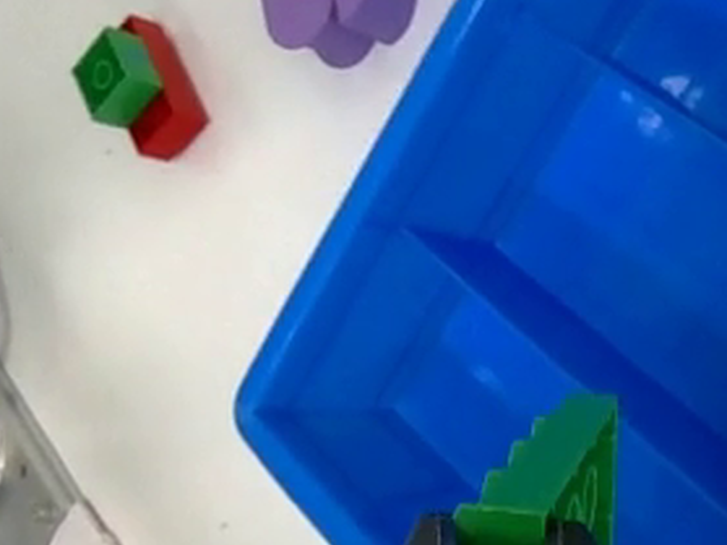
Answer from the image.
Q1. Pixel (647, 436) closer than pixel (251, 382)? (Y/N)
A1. Y

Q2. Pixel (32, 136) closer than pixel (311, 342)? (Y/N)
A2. N

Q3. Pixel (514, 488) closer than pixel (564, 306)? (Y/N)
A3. Y

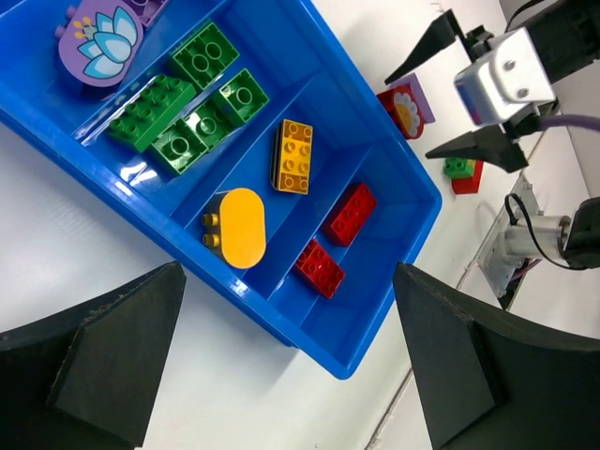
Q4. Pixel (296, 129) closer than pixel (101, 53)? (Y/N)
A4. N

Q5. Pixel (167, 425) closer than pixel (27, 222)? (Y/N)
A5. N

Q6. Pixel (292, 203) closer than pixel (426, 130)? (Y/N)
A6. Y

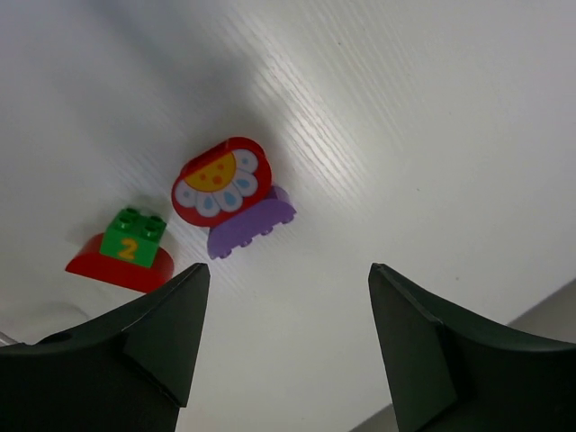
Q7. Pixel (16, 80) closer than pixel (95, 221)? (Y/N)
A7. Y

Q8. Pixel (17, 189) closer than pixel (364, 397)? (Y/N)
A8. Y

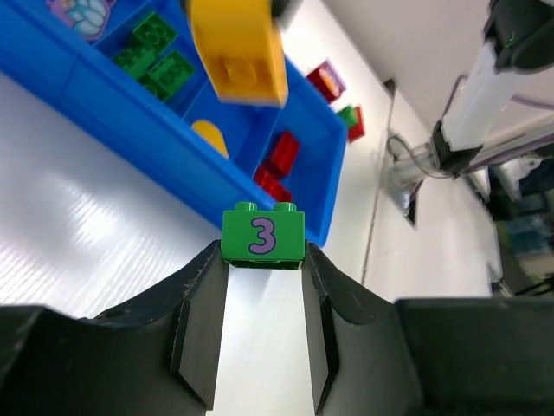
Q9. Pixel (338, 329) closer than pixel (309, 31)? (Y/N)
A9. Y

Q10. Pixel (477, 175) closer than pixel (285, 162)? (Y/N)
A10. N

